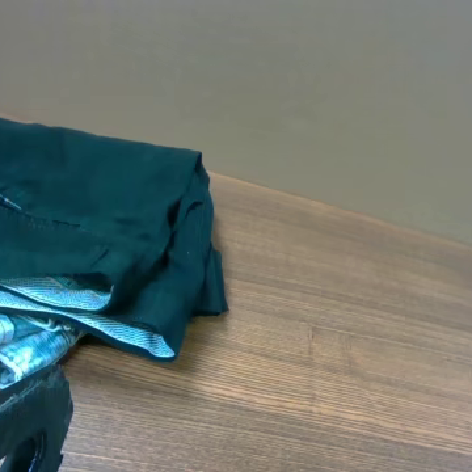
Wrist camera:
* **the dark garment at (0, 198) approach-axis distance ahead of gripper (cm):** 22
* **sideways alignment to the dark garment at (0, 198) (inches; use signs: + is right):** -8
